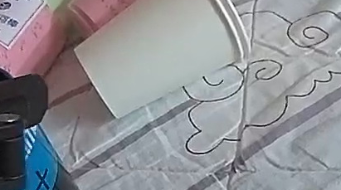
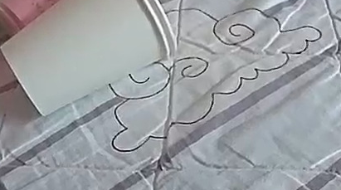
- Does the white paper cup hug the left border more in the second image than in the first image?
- yes
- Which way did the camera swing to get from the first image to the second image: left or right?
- right
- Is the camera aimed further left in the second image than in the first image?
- no
